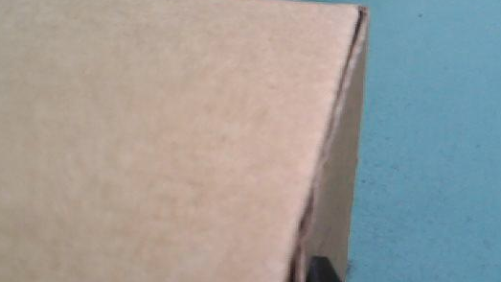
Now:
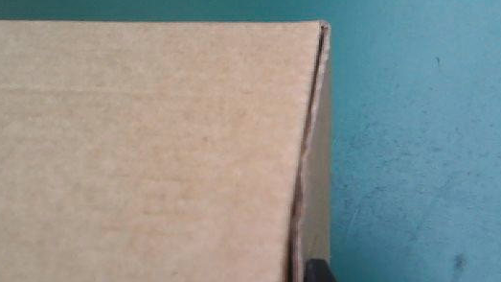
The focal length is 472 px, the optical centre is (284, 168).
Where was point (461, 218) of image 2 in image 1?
[367, 210]
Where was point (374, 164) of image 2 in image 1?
hidden
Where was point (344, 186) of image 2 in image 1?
hidden
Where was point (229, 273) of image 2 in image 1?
moved
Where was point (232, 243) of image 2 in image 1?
moved
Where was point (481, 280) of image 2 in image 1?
[384, 275]
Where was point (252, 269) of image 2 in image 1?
moved
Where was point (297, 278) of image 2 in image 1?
on the gripper
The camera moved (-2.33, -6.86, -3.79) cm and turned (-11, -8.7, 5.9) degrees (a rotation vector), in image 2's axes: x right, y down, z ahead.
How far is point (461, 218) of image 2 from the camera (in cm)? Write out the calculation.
In image 1: (367, 210)
Lens distortion: small
With the camera's turn undone = (367, 210) rotated by (11, 8.7, -5.9) degrees = (443, 106)
Disparity in y = 106 - 218 = -112 px
Pixels from centre = 106 - 168 = -62 px
Depth = (focal length × move down - pixels from centre × move ahead) / disparity = (472 × (-6.86) - (-62) × (-3.79)) / (-112) = (-3237.92 - 234.98) / (-112) = -3472.9 / (-112) = 31.0 cm
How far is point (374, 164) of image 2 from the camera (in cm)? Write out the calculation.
In image 1: hidden, so can't triangulate
Depth by eye ≈ 33.5 cm
